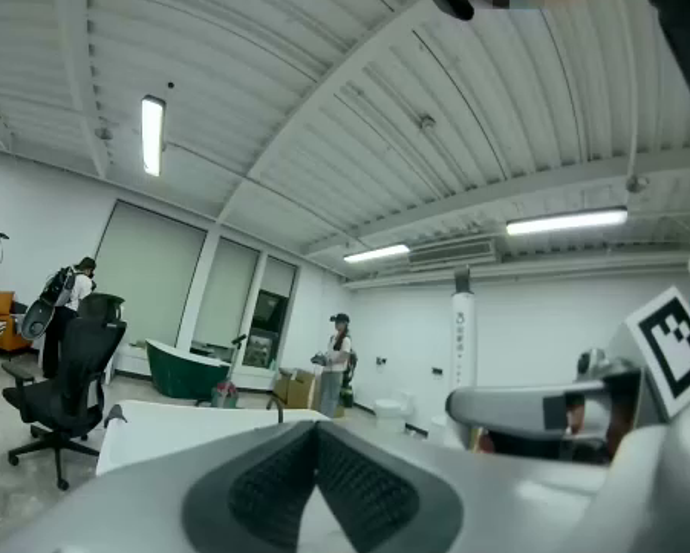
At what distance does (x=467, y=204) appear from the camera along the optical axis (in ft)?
7.592

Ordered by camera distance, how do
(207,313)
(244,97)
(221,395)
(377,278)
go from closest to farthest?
1. (244,97)
2. (221,395)
3. (207,313)
4. (377,278)

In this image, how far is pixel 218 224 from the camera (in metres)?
3.576

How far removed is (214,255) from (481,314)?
14.617ft

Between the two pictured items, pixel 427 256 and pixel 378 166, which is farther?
pixel 427 256

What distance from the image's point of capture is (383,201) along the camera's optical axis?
2834 mm

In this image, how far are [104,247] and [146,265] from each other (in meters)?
0.721

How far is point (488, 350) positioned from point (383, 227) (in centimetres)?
236.0

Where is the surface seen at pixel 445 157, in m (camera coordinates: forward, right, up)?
(2.010, 0.944, 1.107)

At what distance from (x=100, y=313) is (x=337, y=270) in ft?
14.305

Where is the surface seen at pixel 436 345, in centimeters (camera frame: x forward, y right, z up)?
(368.3, 155.8, -111.6)

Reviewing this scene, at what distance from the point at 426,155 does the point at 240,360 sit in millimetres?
4016

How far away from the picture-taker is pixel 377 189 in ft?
8.619

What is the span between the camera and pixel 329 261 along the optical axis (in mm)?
4754

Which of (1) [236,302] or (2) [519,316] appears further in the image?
(1) [236,302]

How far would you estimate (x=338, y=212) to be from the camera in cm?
320.4

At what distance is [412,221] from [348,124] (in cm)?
136.5

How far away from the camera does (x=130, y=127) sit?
1.669 meters

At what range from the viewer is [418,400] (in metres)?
3.509

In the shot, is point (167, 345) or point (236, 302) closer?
point (167, 345)

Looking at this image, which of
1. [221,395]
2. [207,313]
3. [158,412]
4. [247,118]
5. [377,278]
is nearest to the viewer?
[158,412]

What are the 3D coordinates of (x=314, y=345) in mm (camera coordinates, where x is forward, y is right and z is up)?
(4607, -619, -1435)

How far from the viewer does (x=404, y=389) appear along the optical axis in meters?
3.749
